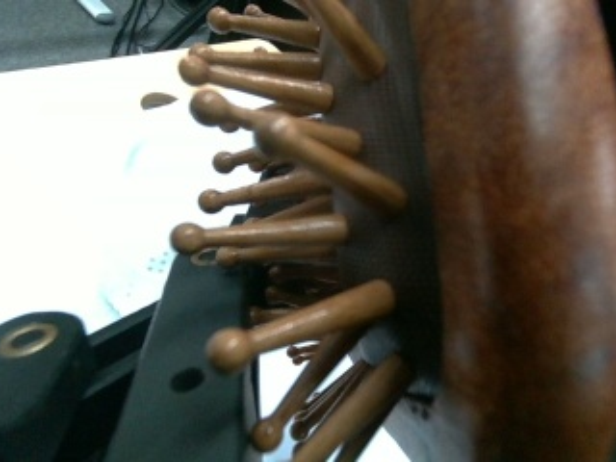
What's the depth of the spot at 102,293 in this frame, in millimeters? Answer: 307 mm.
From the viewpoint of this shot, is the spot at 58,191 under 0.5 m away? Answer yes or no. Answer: Yes.
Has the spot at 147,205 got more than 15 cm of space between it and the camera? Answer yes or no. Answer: Yes.
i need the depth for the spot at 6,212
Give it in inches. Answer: 12.5 in.
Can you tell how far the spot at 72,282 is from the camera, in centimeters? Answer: 30.4 cm.
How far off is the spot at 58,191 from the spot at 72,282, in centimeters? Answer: 8.3 cm.
